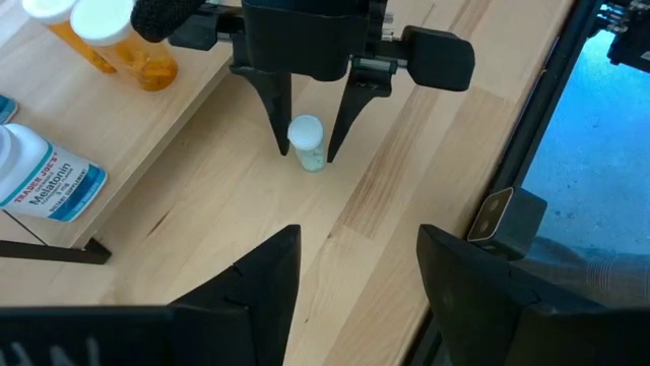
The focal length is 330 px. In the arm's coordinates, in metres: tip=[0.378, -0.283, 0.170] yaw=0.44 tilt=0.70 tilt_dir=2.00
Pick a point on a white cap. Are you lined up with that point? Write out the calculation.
White cap: at (306, 127)
Where the gripper would land if lowered straight down: (339, 281)
Gap right in the picture ≈ -0.025 m
Gap up in the picture ≈ 0.106 m
Picture right, in the arm's axes = (cos(yaw), sin(yaw)) = (cos(0.44), sin(0.44)) = (0.905, 0.426)
Picture up, in the arm's axes = (-sin(yaw), cos(yaw)) = (-0.426, 0.905)
Move = gap right × picture right + gap up × picture up = -0.025 × (0.905, 0.426) + 0.106 × (-0.426, 0.905) = (-0.068, 0.085) m
Goal = tip + move = (0.378, -0.283) + (-0.068, 0.085) = (0.310, -0.198) m
Length of the move = √((-0.068)² + 0.085²) = 0.109 m
Lined up (within 0.02 m)? 0.109 ≥ 0.02, so no
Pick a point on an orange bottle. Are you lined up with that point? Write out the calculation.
Orange bottle: at (140, 59)
Where the gripper would land if lowered straight down: (339, 281)
Gap right in the picture ≈ -0.151 m
Gap up in the picture ≈ 0.155 m
Picture right, in the arm's axes = (cos(yaw), sin(yaw)) = (cos(0.44), sin(0.44)) = (0.905, 0.426)
Picture up, in the arm's axes = (-sin(yaw), cos(yaw)) = (-0.426, 0.905)
Move = gap right × picture right + gap up × picture up = -0.151 × (0.905, 0.426) + 0.155 × (-0.426, 0.905) = (-0.203, 0.076) m
Goal = tip + move = (0.378, -0.283) + (-0.203, 0.076) = (0.175, -0.207) m
Length of the move = √((-0.203)² + 0.076²) = 0.217 m
Lined up (within 0.02 m)? 0.217 ≥ 0.02, so no
